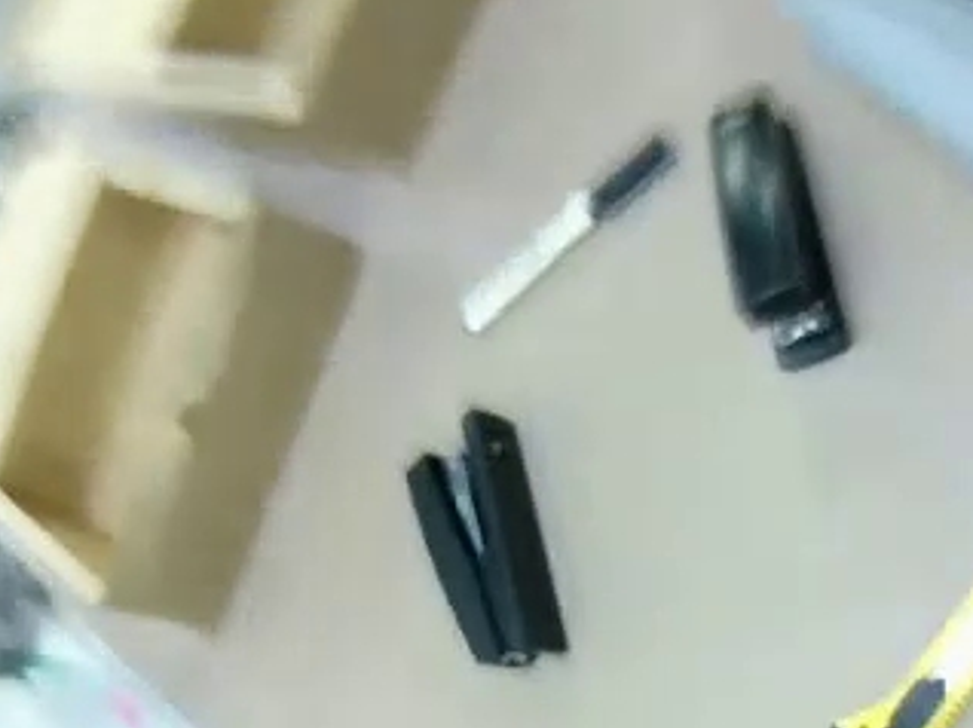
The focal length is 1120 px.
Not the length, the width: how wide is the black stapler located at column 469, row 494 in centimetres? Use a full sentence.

For the black stapler located at column 469, row 494, the width is 5.4 centimeters.

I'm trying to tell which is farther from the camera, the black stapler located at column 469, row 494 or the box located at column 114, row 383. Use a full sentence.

In terms of distance to the camera, between the black stapler located at column 469, row 494 and the box located at column 114, row 383 the larger belongs to the box.

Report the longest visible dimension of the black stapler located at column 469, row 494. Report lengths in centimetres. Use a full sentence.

Lengthwise, the black stapler located at column 469, row 494 comes in at around 10.6 centimeters.

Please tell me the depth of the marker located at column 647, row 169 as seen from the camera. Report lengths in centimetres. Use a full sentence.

Measured from the camera, the marker located at column 647, row 169 is 52.1 centimeters away.

